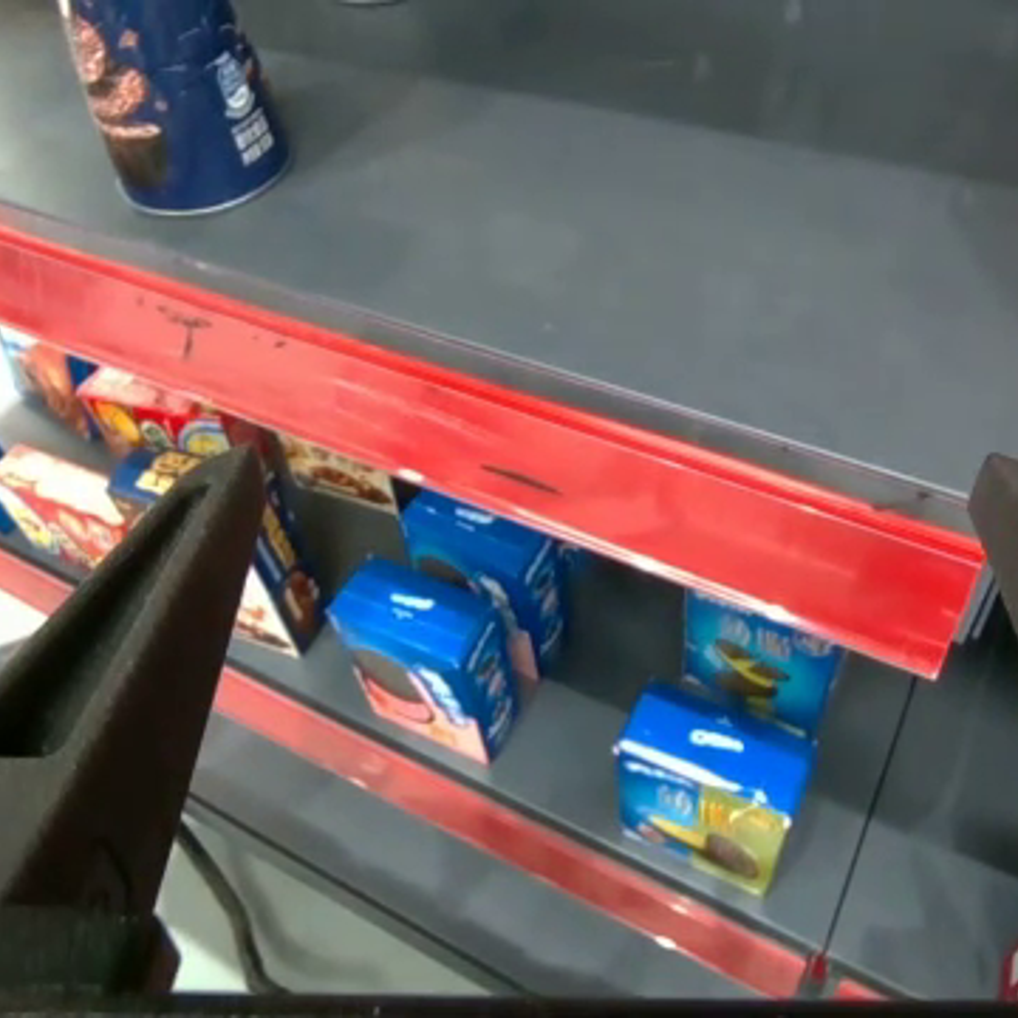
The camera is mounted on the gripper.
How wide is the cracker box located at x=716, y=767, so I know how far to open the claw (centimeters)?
roughly 10.0 centimeters

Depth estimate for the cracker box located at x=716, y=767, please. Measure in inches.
roughly 19.6 inches

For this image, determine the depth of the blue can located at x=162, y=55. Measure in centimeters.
roughly 29.5 centimeters

